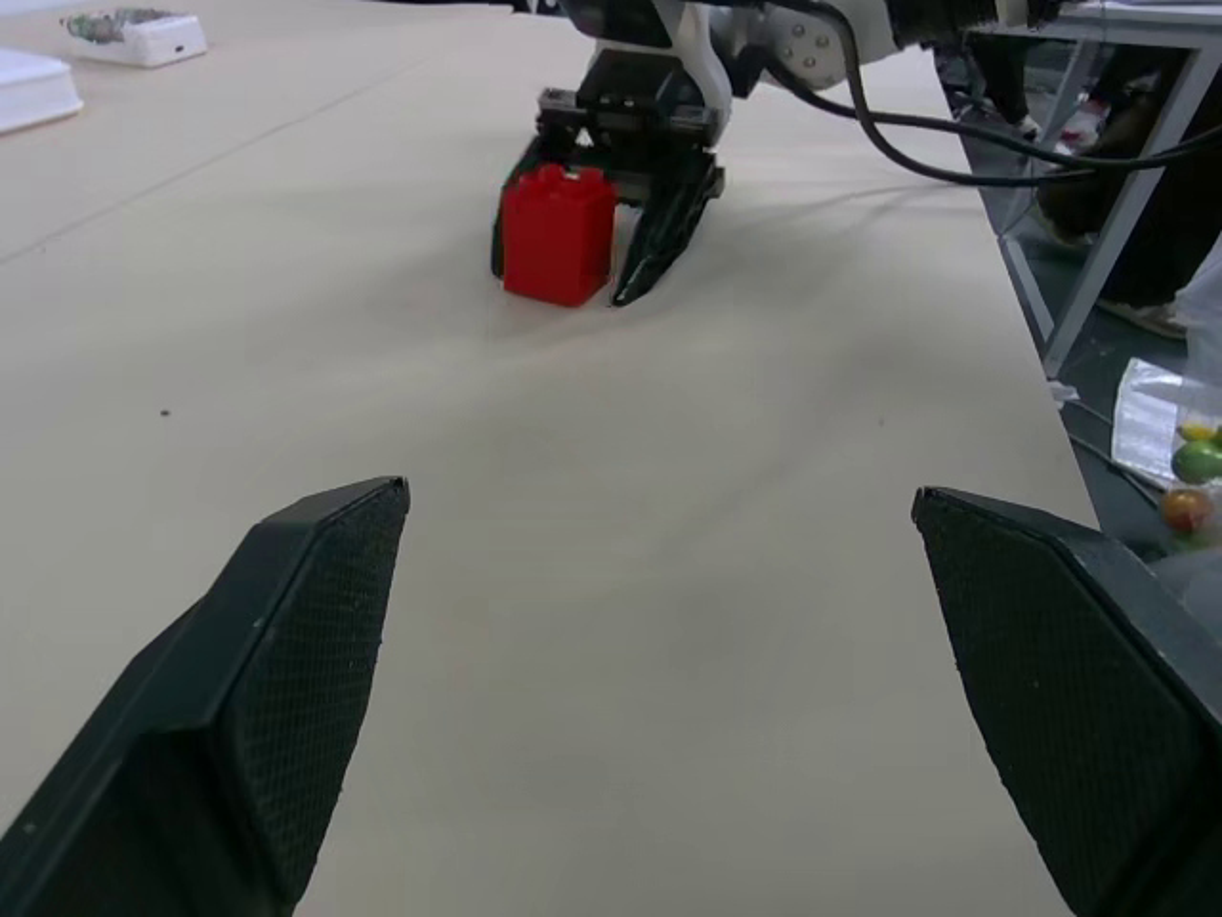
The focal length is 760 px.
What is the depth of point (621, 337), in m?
0.272
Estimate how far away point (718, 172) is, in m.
0.332
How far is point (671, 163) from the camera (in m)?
0.309
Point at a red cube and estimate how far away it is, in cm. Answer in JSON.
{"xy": [558, 218], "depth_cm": 27.4}
